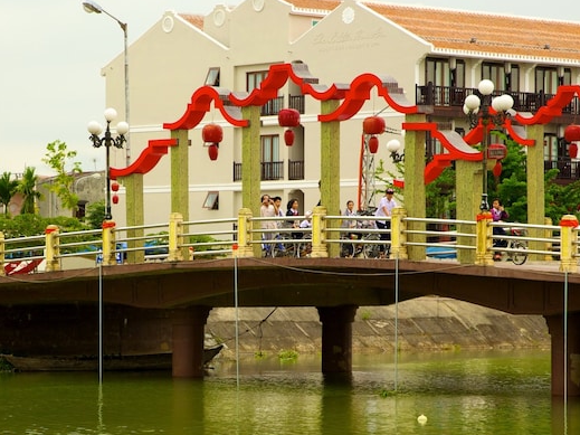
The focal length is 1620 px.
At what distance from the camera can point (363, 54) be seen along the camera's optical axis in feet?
216

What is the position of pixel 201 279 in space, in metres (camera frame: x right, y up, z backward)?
(-1.90, -1.32, -34.90)

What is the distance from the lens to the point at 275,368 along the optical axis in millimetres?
43030

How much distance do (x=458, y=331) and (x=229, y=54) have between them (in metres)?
23.6

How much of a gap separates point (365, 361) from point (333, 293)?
447 inches

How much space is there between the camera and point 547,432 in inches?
1054

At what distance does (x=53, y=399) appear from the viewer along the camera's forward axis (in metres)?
33.2

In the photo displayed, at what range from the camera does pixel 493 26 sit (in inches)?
2788

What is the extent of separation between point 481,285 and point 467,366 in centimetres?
1313

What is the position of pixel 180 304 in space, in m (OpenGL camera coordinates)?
(-2.42, -1.93, -35.95)

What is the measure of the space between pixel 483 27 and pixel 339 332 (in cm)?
3287

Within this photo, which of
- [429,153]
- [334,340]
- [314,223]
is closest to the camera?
[314,223]

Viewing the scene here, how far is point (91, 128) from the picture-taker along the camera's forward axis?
3955 centimetres

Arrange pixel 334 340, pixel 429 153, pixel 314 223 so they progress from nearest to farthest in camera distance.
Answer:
pixel 314 223, pixel 334 340, pixel 429 153

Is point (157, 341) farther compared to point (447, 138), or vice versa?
point (157, 341)

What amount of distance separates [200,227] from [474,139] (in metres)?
34.9

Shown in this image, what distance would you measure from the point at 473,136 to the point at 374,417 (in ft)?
32.5

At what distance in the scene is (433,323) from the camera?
5119 centimetres

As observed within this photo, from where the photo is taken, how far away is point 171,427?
2799 centimetres

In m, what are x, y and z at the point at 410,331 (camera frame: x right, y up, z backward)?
(3.75, -3.54, -50.41)

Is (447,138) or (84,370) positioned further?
(84,370)

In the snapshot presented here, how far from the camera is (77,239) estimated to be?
56.7 m

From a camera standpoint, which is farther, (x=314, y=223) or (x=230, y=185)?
(x=230, y=185)
